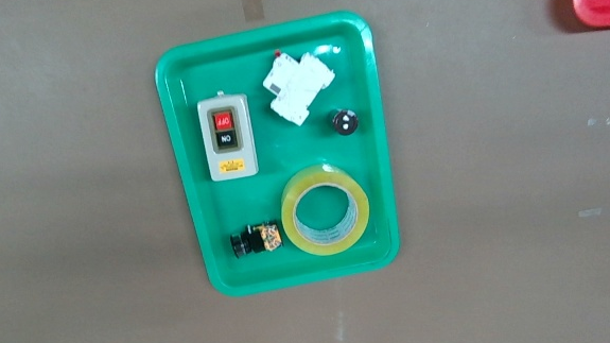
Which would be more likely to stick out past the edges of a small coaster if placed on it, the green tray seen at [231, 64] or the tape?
the green tray
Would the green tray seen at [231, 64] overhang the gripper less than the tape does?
no
